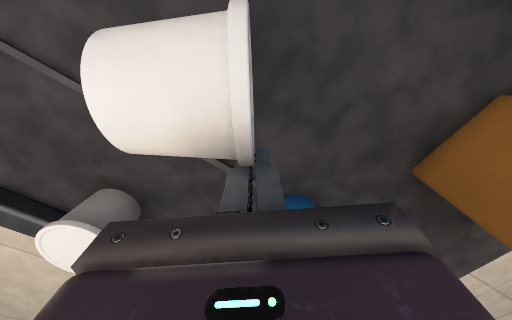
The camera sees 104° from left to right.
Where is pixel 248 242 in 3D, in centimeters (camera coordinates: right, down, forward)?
(-0.2, 2.6, 6.5)

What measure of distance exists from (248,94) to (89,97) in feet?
0.250

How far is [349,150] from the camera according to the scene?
30.0 cm

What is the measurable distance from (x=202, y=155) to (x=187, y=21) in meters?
0.068

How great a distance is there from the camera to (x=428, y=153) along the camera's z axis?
0.995 feet

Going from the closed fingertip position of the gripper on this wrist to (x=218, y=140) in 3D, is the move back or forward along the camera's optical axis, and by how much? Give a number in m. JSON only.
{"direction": "back", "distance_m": 0.060}

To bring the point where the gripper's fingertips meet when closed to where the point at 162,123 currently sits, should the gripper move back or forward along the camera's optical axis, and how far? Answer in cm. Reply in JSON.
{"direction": "back", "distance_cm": 6.5}

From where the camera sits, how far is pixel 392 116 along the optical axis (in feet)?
0.906

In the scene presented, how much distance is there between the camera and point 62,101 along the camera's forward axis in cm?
26.4

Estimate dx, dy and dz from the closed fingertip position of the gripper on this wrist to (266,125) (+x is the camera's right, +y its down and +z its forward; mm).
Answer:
(16, -47, 117)

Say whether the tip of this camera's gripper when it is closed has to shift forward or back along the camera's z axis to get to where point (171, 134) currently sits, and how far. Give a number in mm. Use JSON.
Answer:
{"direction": "back", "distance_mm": 61}

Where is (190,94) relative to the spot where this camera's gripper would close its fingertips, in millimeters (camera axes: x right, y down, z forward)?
(-28, -29, -73)

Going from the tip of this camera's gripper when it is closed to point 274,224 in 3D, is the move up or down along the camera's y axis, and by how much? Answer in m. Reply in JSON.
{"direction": "down", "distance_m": 0.023}

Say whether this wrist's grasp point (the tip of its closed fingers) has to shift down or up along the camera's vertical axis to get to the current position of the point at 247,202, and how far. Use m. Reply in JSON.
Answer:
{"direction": "down", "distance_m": 0.022}

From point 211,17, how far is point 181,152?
7.0 centimetres

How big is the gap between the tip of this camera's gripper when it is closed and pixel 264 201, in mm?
67

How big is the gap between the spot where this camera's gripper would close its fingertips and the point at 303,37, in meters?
0.165

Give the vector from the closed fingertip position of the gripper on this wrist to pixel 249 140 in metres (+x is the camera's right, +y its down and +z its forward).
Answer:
(-0.001, -0.009, -0.066)

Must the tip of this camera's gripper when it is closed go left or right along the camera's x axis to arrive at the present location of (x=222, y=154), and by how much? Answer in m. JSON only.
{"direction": "left", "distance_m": 0.018}

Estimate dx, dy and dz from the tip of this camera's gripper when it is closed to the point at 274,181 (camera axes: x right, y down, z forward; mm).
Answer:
(12, 13, -48)
